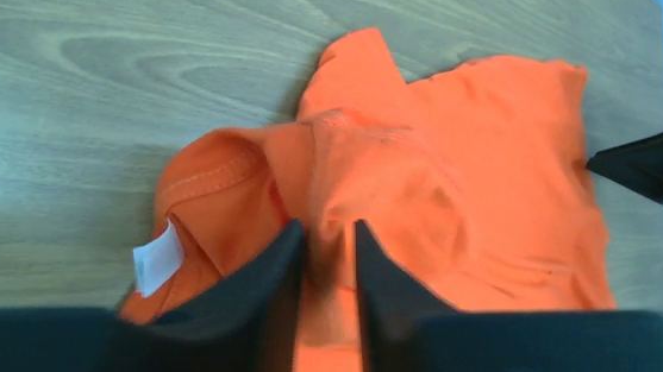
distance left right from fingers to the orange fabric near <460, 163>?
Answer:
The left-right offset of the orange fabric near <460, 163> with respect to the end effector is 99 mm right.
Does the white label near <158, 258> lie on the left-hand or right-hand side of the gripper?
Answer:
To grasp the white label near <158, 258>, the jaws have to slide left.
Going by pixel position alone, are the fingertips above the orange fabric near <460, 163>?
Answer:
No.
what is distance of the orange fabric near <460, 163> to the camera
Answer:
The range from the camera to the orange fabric near <460, 163> is 381 mm.
